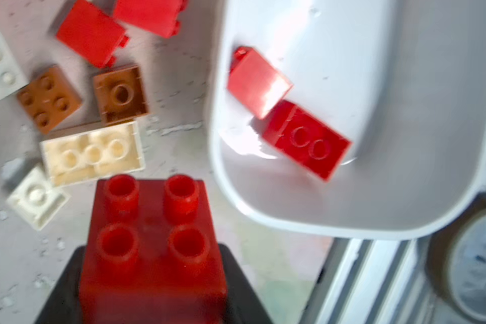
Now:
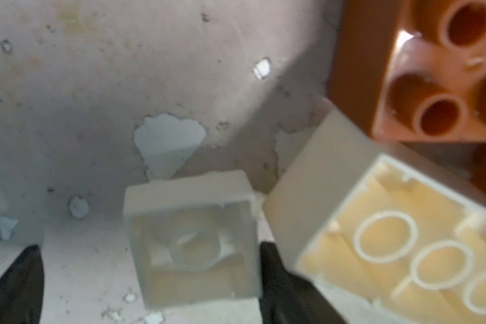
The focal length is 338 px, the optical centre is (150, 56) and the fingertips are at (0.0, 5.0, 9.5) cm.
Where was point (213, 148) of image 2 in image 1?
[27, 162]
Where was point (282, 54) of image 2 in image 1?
[24, 122]
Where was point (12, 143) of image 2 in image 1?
out of view
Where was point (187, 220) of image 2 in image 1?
[27, 190]
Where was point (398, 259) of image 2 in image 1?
[80, 163]
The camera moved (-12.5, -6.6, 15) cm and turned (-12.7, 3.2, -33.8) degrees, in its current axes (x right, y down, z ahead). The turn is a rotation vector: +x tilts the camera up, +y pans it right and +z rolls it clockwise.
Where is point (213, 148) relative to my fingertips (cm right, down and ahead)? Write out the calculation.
Match in image 1: (27, 162)
Lens distortion: small
Without the rotation = (27, 162) rotated by (12.7, -3.2, 33.8) degrees = (-9, -1)
Disparity in x = -9 - 213 = -222 px
Pixels from centre = -9 - 150 = -159 px
Depth = (focal length · move right - pixels from centre · move ahead) / disparity = (338 · (-12.5) - (-159) · 15) / (-222) = (-4225 - (-2385)) / (-222) = -1840 / (-222) = 8.3 cm
Right of the camera ≈ 1.5 cm
Down from the camera ≈ 2.1 cm
From the fingertips = (right, down, depth) - fingertips = (1.5, 2.1, 8.3) - (0.0, 5.0, 9.5) = (1.5, -2.9, -1.2) cm
Between the fingers? no
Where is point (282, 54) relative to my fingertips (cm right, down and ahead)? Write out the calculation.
Match in image 1: (24, 122)
Lens distortion: small
Without the rotation = (24, 122) rotated by (12.7, -3.2, 33.8) degrees = (8, -38)
Disparity in x = 8 - 282 = -274 px
Pixels from centre = 8 - 150 = -142 px
Depth = (focal length · move right - pixels from centre · move ahead) / disparity = (338 · (-12.5) - (-142) · 15) / (-274) = (-4225 - (-2130)) / (-274) = -2095 / (-274) = 7.6 cm
Right of the camera = (x - centre x) · depth / focal length = (282 - 150) · 7.6 / 338 = 3.0 cm
Down from the camera = (y - centre y) · depth / focal length = (54 - 56) · 7.6 / 338 = 0.0 cm
From the fingertips = (right, down, depth) - fingertips = (3.0, 0.0, 7.6) - (0.0, 5.0, 9.5) = (3.0, -5.0, -1.9) cm
Between the fingers? no
